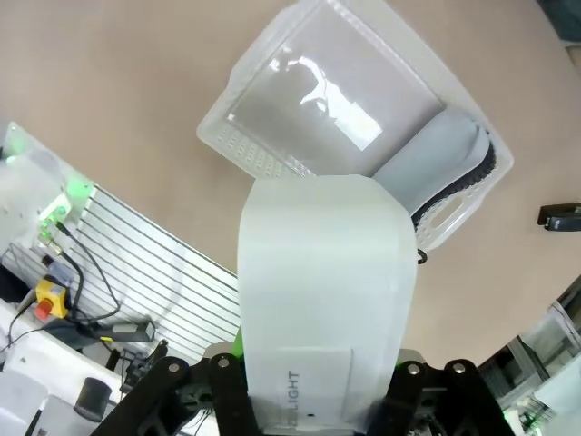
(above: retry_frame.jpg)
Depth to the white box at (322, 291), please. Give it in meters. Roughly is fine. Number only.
0.08

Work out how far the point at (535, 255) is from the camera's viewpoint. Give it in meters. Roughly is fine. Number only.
0.48

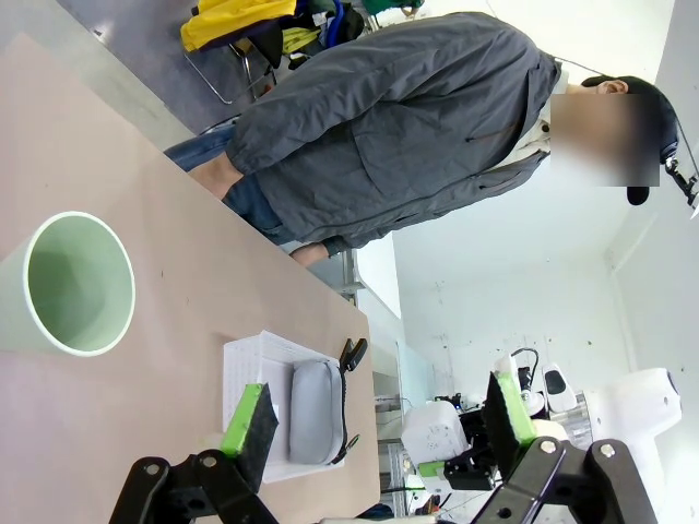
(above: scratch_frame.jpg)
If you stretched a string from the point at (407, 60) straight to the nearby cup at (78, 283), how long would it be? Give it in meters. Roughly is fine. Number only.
0.53

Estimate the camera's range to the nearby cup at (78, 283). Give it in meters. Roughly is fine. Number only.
0.25

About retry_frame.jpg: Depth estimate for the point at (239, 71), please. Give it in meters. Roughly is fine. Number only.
0.27

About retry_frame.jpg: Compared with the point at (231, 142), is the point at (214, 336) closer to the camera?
no

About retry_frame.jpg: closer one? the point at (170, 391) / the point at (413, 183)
point at (170, 391)

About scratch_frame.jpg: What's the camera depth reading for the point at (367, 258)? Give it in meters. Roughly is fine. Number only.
1.50

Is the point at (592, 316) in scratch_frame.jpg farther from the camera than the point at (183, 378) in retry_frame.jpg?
yes

